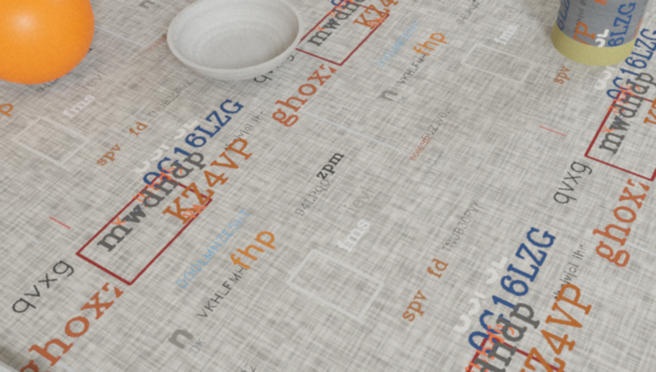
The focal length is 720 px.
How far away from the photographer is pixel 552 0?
20.33 inches

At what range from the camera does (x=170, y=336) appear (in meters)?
0.342

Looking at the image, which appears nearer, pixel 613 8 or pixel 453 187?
pixel 453 187

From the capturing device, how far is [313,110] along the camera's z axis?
17.54 inches

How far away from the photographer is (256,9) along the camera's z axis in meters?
0.495

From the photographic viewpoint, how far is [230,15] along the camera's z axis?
49.6 centimetres

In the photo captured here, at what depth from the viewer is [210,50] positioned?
1.583ft

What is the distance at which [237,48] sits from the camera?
48.3 centimetres

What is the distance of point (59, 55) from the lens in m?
0.437

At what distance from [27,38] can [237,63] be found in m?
0.127

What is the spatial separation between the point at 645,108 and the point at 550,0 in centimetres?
12.1

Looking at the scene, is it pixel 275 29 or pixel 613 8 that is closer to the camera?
pixel 613 8

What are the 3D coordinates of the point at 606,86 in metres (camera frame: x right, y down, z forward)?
(0.174, -0.062, 0.452)

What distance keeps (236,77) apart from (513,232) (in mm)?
190

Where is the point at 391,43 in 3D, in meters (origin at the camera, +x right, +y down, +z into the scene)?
(0.042, -0.096, 0.488)

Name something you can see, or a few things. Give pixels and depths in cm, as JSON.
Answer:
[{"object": "bowl", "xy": [235, 36], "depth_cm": 49.2}]

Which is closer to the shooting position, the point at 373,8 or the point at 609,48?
the point at 609,48
